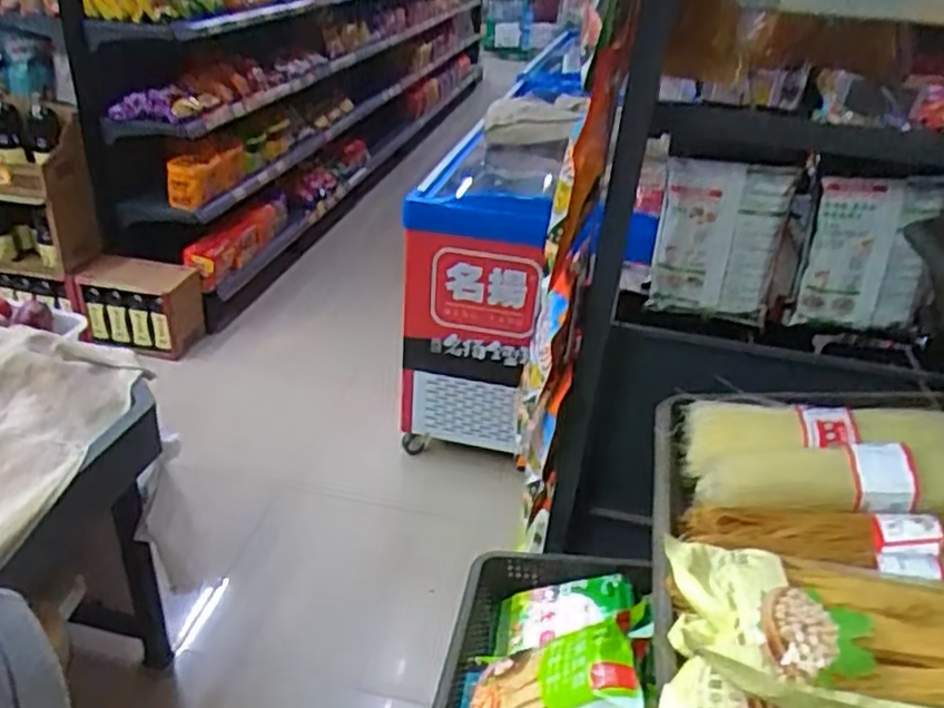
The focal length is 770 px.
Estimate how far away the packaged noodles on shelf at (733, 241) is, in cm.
93.5
